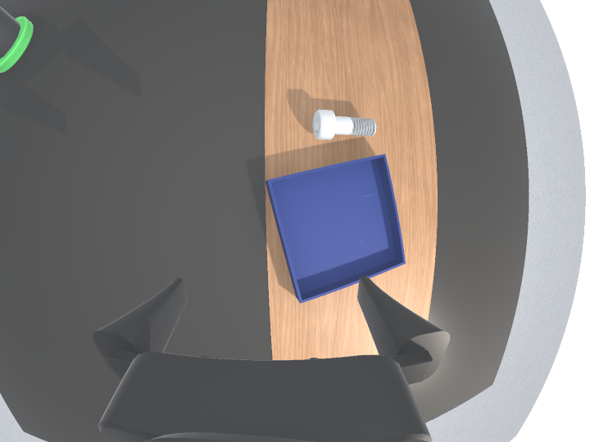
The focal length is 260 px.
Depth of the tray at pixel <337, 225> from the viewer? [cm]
I'd say 27.5 centimetres.
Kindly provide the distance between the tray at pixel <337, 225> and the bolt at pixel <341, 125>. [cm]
My estimate is 10.4 centimetres.
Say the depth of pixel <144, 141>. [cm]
Depth: 22.7 centimetres.
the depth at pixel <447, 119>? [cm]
Its depth is about 30.6 centimetres.
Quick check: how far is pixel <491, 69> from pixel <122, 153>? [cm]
I get 59.2 centimetres.
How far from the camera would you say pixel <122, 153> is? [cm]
Close to 22.2 centimetres.
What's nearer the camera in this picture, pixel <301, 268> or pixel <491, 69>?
Looks like pixel <301, 268>.
